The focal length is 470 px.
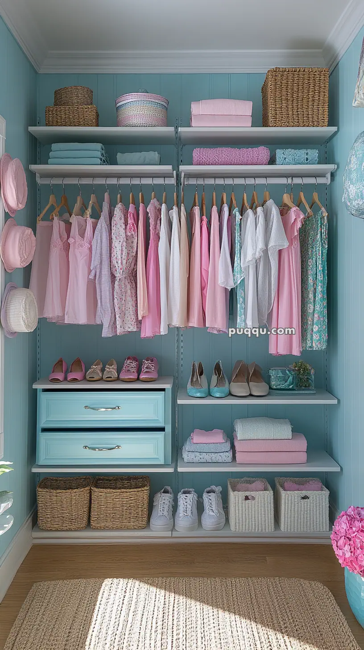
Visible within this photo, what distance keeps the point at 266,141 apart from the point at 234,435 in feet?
6.03

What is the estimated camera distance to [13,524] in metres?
2.53

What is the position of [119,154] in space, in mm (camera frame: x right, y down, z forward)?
(-366, -996, 2766)

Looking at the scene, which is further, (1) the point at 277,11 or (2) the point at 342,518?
(1) the point at 277,11

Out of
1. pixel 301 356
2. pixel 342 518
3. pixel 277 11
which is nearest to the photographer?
pixel 342 518

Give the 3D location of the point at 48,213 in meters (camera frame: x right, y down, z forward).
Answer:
(-0.87, -0.73, 3.10)

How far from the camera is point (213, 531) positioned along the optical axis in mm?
2736

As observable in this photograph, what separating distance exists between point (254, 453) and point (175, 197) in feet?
5.15

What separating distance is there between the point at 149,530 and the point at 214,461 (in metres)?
0.55

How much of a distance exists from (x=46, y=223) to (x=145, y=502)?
1743mm

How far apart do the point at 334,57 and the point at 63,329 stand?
2.34 metres

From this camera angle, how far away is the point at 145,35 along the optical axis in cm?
275

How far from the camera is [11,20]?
96.0 inches

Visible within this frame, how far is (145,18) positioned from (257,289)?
159 centimetres

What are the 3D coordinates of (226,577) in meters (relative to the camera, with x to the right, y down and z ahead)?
(0.22, 1.27, 2.39)

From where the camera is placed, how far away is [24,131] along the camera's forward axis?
2764 millimetres

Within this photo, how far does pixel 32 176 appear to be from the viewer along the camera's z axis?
9.60ft

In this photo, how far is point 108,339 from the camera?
312 cm

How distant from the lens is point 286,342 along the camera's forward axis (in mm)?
2709

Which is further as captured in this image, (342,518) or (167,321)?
(167,321)

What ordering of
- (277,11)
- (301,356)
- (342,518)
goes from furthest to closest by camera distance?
(301,356) > (277,11) > (342,518)

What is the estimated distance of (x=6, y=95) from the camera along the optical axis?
7.98 ft
